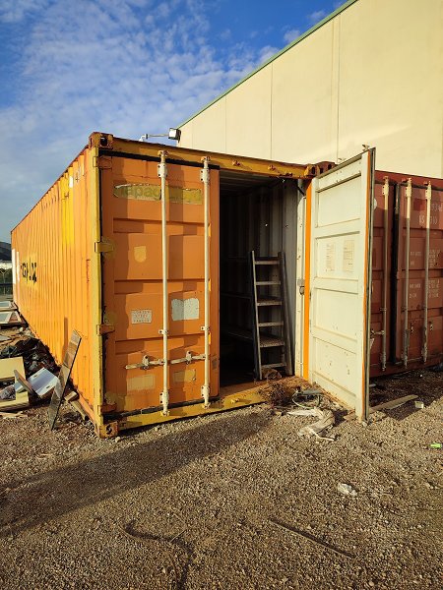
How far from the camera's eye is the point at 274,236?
614 cm

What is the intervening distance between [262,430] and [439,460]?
5.46ft

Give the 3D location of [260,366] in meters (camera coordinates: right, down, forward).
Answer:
(0.57, 1.04, 5.71)

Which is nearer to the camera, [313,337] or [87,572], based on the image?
[87,572]

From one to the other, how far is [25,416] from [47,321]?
3.06 metres

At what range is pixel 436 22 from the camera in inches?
285

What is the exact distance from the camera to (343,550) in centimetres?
242

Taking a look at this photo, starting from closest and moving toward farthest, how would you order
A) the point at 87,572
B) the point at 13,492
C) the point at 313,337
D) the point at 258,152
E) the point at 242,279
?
1. the point at 87,572
2. the point at 13,492
3. the point at 313,337
4. the point at 242,279
5. the point at 258,152

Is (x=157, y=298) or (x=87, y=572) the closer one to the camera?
(x=87, y=572)

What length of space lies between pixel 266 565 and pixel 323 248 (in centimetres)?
360

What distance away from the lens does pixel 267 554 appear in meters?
2.38

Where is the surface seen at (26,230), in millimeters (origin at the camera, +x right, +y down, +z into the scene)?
(-5404, -1783, 10812)

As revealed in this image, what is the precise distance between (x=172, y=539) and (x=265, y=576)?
2.11ft

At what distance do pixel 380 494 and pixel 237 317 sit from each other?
4.40 metres

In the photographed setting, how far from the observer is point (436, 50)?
7281 millimetres

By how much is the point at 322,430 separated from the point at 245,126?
1200cm

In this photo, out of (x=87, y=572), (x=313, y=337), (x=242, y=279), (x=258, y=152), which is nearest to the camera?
(x=87, y=572)

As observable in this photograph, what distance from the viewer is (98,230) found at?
12.5 ft

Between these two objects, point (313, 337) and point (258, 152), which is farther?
point (258, 152)

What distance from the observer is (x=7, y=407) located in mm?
4836

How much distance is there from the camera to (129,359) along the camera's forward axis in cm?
408

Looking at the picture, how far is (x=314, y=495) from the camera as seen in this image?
3.03 m

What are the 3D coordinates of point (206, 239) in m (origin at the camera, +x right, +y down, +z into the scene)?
(-0.17, -0.62, 4.35)
